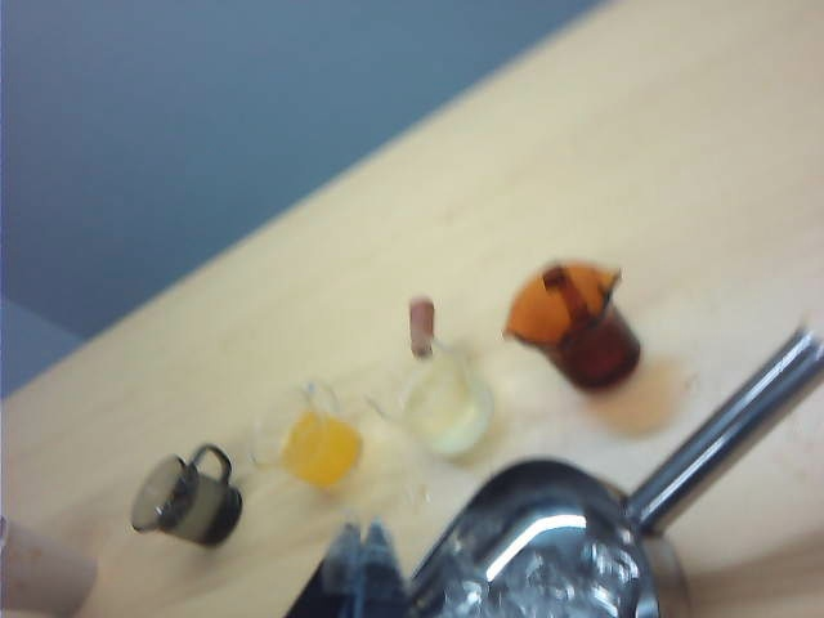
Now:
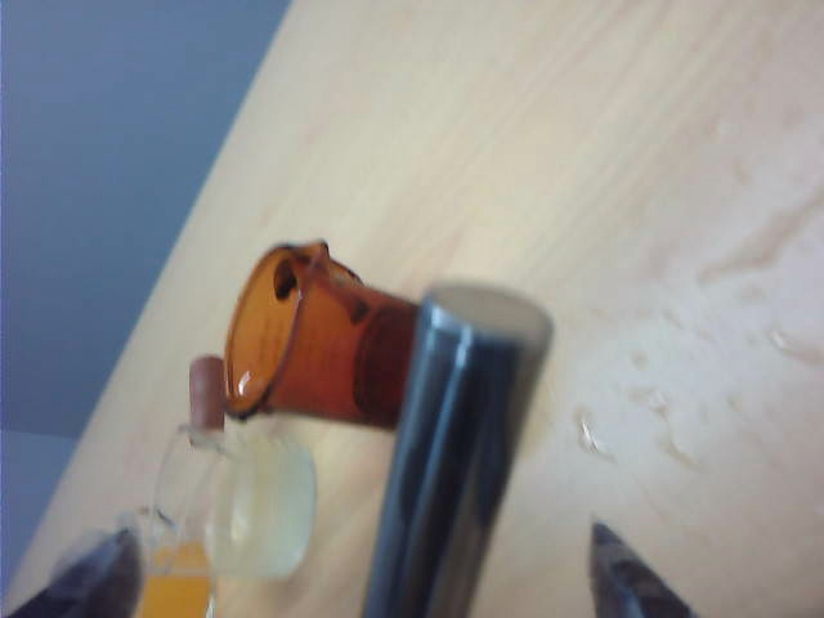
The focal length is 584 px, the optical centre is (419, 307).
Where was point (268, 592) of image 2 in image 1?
[427, 462]
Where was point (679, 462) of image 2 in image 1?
[796, 443]
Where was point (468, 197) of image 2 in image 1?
[673, 266]
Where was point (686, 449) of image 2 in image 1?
[802, 438]
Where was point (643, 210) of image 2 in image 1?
[804, 318]
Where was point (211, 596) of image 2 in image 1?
[359, 456]
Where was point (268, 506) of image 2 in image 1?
[470, 404]
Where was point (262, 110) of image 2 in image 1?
[452, 120]
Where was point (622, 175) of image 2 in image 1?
[795, 296]
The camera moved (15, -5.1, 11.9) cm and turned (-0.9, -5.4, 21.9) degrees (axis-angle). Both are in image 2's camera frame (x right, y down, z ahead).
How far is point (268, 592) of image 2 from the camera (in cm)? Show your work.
Match in image 1: (427, 462)
Lens distortion: small
Without the rotation = (427, 462) rotated by (0.9, 5.4, -21.9) degrees = (537, 429)
Parallax in x = 537 − 268 = 269 px
Pixels from centre = 537 − 419 = 118 px
Depth = (focal length × move right − pixels from centre × move ahead) / parallax = (584 × 15 − 118 × 11.9) / 269 = (8760 − 1404.2) / 269 = 7355.8 / 269 = 27.3 cm
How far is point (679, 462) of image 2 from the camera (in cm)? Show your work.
Match in image 1: (796, 443)
Lens distortion: small
Without the rotation = (796, 443) rotated by (0.9, 5.4, -21.9) degrees = (902, 271)
Parallax in x = 902 − 679 = 223 px
Pixels from centre = 902 − 419 = 483 px
Depth = (focal length × move right − pixels from centre × move ahead) / parallax = (584 × 15 − 483 × 11.9) / 223 = (8760 − 5747.7) / 223 = 3012.3 / 223 = 13.5 cm
